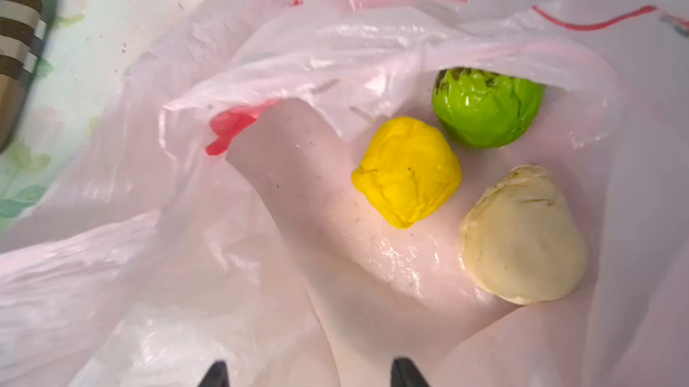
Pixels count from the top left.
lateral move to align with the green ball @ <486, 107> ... 4.5 inches right.
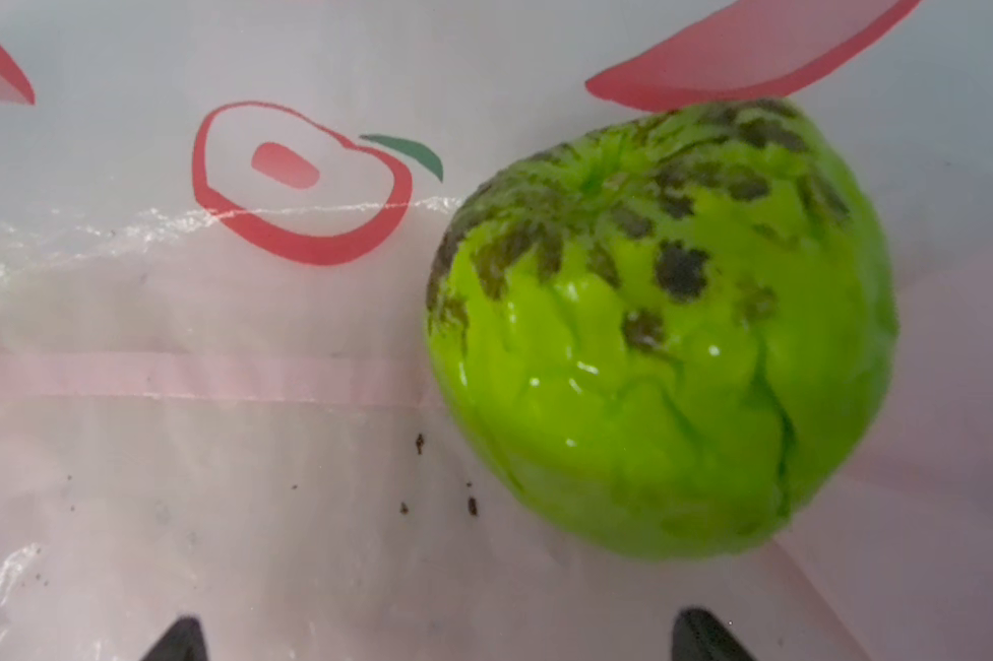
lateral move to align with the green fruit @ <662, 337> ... 1.4 inches right.
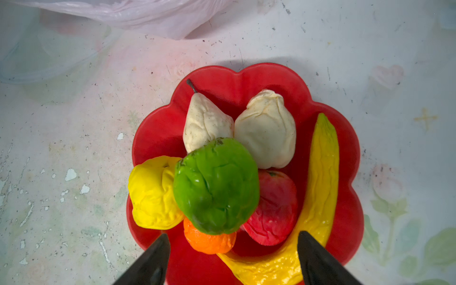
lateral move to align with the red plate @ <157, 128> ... 3.6 inches left.
